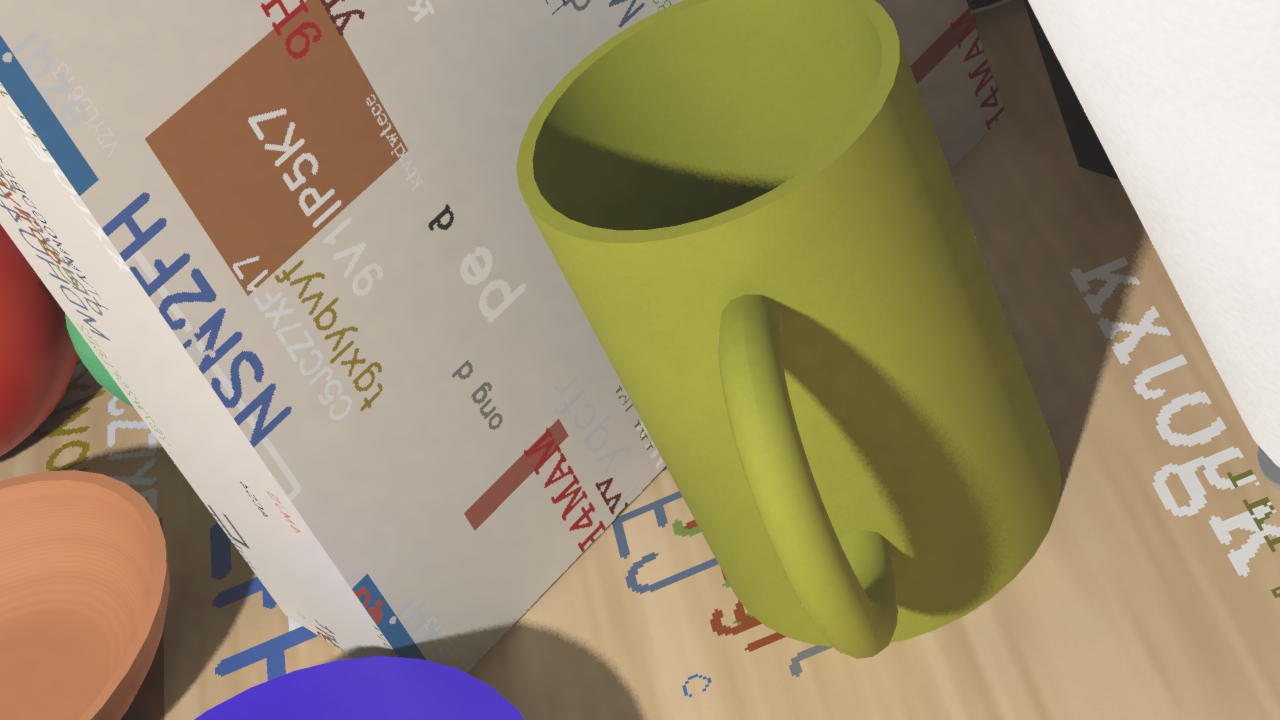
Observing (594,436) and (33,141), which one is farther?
(594,436)

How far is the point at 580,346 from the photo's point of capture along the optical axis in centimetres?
45.8

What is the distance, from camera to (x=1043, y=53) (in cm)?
48.3

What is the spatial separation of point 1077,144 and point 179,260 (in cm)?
20.5

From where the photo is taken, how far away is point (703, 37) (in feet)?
1.365

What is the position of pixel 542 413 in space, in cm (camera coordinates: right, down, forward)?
(-1.9, 1.1, 45.6)

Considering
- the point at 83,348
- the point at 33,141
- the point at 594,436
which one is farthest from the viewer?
the point at 83,348

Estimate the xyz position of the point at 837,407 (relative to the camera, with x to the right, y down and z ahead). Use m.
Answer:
(0.033, 0.008, 0.388)

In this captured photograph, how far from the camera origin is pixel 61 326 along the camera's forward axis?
0.560 m

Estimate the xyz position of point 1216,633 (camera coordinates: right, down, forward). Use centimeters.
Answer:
(10.0, 4.7, 39.9)

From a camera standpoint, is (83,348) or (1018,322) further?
(83,348)

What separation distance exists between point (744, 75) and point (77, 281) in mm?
126

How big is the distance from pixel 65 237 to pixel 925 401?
151mm

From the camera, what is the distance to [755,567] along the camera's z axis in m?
0.423

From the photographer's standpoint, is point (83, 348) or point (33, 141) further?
point (83, 348)

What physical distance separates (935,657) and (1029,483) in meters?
0.036

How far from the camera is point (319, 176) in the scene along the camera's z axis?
40.5 centimetres

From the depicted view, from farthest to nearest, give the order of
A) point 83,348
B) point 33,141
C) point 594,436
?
point 83,348, point 594,436, point 33,141

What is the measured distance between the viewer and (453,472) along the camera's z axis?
44.4 centimetres

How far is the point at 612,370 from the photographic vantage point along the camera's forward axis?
465 millimetres

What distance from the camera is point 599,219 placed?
41.8 centimetres

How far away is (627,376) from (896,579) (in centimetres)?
6.2

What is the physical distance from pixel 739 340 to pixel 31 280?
0.250 metres
